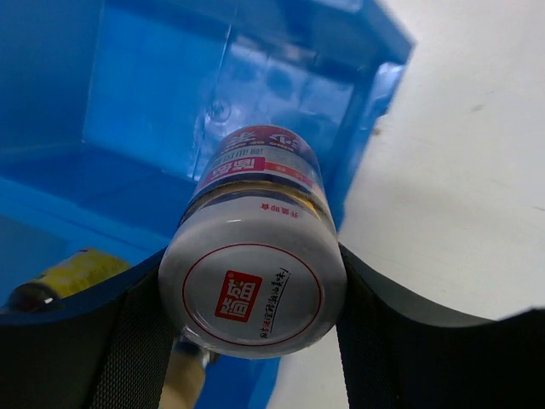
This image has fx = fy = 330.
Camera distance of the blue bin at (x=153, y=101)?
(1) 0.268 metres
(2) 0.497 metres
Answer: (1) 0.268 metres
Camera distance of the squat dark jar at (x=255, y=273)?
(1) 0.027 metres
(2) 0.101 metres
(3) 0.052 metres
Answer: (2) 0.101 metres
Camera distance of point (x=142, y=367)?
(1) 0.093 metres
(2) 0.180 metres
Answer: (1) 0.093 metres
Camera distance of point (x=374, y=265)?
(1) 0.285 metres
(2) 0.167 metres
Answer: (1) 0.285 metres
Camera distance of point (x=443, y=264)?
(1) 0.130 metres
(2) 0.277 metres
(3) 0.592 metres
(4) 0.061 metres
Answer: (2) 0.277 metres
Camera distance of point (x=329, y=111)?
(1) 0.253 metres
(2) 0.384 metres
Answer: (1) 0.253 metres
